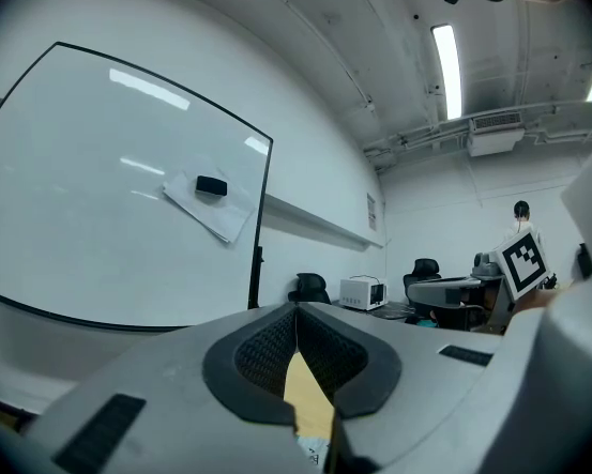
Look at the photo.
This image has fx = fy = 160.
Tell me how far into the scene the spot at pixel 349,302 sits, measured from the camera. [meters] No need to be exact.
1.34 meters
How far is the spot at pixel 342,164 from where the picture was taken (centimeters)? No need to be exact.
172 centimeters
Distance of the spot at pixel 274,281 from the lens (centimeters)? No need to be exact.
111 centimeters
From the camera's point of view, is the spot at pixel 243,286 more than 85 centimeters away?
no
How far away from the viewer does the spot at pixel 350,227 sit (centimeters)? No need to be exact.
172 centimeters
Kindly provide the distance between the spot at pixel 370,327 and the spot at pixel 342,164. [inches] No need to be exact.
76 inches
